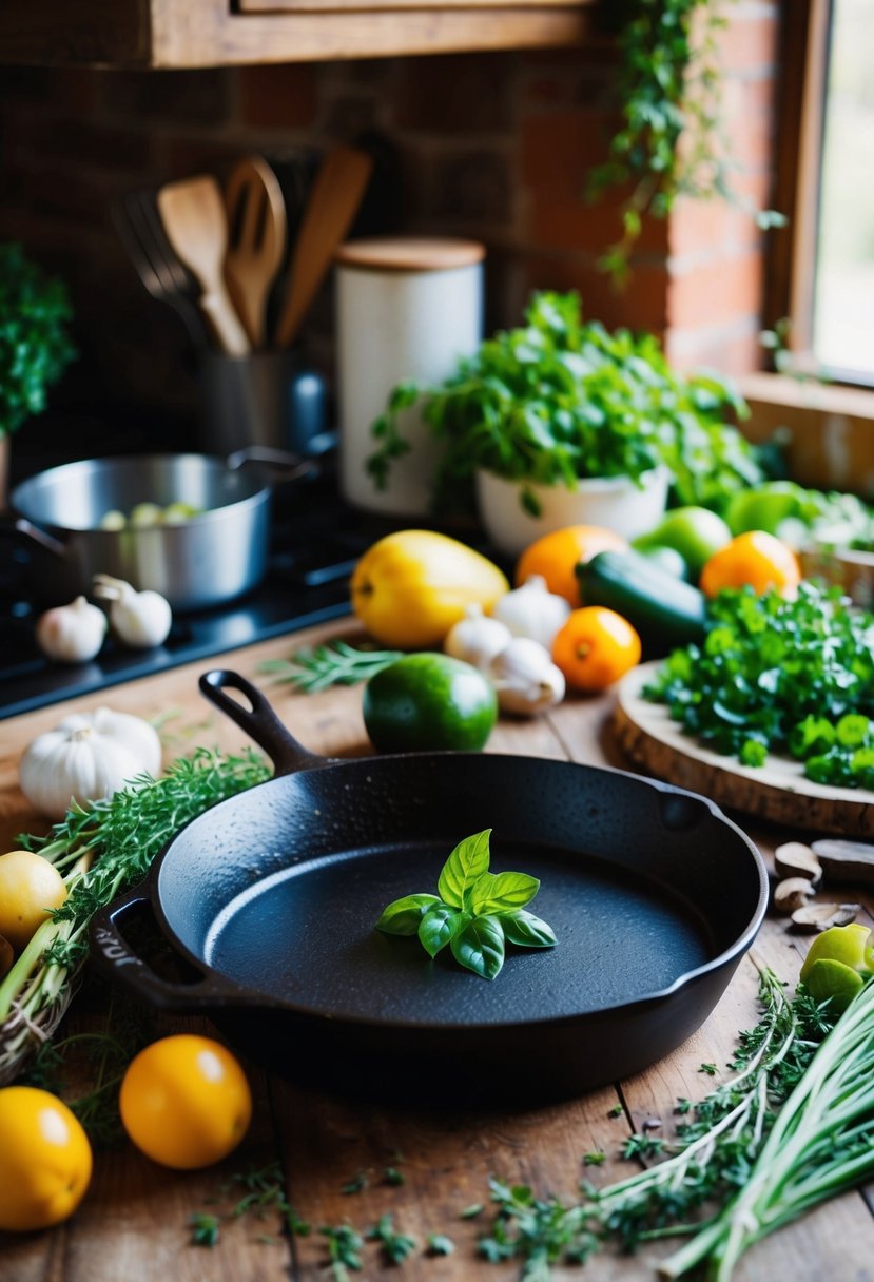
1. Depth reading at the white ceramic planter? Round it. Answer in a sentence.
The photo places the white ceramic planter at a depth of 1.9 m.
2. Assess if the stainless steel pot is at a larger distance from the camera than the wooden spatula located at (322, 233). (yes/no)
No
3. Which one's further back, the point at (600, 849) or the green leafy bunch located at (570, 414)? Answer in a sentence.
Comparing the green leafy bunch located at (570, 414) and the point at (600, 849), the more distant object is the green leafy bunch located at (570, 414).
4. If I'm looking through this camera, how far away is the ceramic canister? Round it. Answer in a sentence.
From where the picture was taken, the ceramic canister is about 2.0 m away.
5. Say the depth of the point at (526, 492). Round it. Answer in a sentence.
Looking through the camera, the point at (526, 492) is about 1.9 m away.
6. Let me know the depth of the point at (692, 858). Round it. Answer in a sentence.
The point at (692, 858) appears at a camera distance of 1.4 m.
